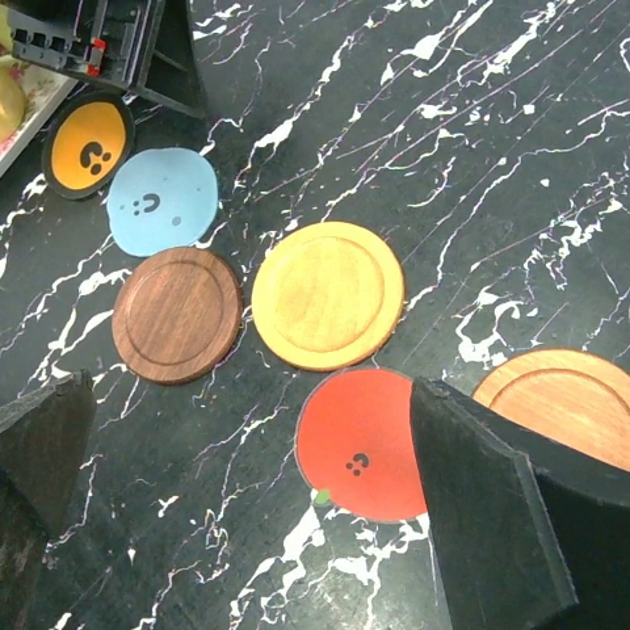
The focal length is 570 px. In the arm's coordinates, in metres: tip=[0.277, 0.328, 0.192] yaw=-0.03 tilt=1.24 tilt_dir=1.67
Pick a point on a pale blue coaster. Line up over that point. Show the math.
Pale blue coaster: at (162, 204)
Where the gripper would land: (368, 457)
Offset right in the picture ≈ -0.129 m
Offset up in the picture ≈ 0.176 m
Picture right, in the arm's axes = (cos(yaw), sin(yaw)) = (cos(-0.03), sin(-0.03)) = (1.000, -0.030)
Picture up, in the arm's axes = (-sin(yaw), cos(yaw)) = (0.030, 1.000)
Move = offset right * picture right + offset up * picture up = -0.129 * (1.000, -0.030) + 0.176 * (0.030, 1.000) = (-0.124, 0.180) m
Target = tip + move = (0.277, 0.328) + (-0.124, 0.180) = (0.153, 0.508) m
Distance to move = sqrt((-0.124)^2 + 0.180^2) = 0.219 m
Already lined up (within 0.02 m)? 0.219 >= 0.02, so no
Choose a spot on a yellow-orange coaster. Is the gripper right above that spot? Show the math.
Yellow-orange coaster: at (327, 292)
Where the gripper would land: (368, 457)
Offset right in the picture ≈ -0.016 m
Offset up in the picture ≈ 0.094 m
Picture right, in the arm's axes = (cos(yaw), sin(yaw)) = (cos(-0.03), sin(-0.03)) = (1.000, -0.030)
Picture up, in the arm's axes = (-sin(yaw), cos(yaw)) = (0.030, 1.000)
Move = offset right * picture right + offset up * picture up = -0.016 * (1.000, -0.030) + 0.094 * (0.030, 1.000) = (-0.013, 0.094) m
Target = tip + move = (0.277, 0.328) + (-0.013, 0.094) = (0.264, 0.422) m
Distance to move = sqrt((-0.013)^2 + 0.094^2) = 0.095 m
Lined up (within 0.02 m)? 0.095 >= 0.02, so no
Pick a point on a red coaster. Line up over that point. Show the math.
Red coaster: at (355, 446)
Where the gripper would land: (368, 457)
Offset right in the picture ≈ -0.006 m
Offset up in the picture ≈ 0.006 m
Picture right, in the arm's axes = (cos(yaw), sin(yaw)) = (cos(-0.03), sin(-0.03)) = (1.000, -0.030)
Picture up, in the arm's axes = (-sin(yaw), cos(yaw)) = (0.030, 1.000)
Move = offset right * picture right + offset up * picture up = -0.006 * (1.000, -0.030) + 0.006 * (0.030, 1.000) = (-0.006, 0.006) m
Target = tip + move = (0.277, 0.328) + (-0.006, 0.006) = (0.271, 0.334) m
Distance to move = sqrt((-0.006)^2 + 0.006^2) = 0.008 m
Already lined up (within 0.02 m)? 0.008 < 0.02, so yes
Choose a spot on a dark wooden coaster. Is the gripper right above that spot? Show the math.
Dark wooden coaster: at (176, 309)
Where the gripper would land: (368, 457)
Offset right in the picture ≈ -0.114 m
Offset up in the picture ≈ 0.096 m
Picture right, in the arm's axes = (cos(yaw), sin(yaw)) = (cos(-0.03), sin(-0.03)) = (1.000, -0.030)
Picture up, in the arm's axes = (-sin(yaw), cos(yaw)) = (0.030, 1.000)
Move = offset right * picture right + offset up * picture up = -0.114 * (1.000, -0.030) + 0.096 * (0.030, 1.000) = (-0.111, 0.099) m
Target = tip + move = (0.277, 0.328) + (-0.111, 0.099) = (0.166, 0.427) m
Distance to move = sqrt((-0.111)^2 + 0.099^2) = 0.149 m
Lined up (within 0.02 m)? 0.149 >= 0.02, so no
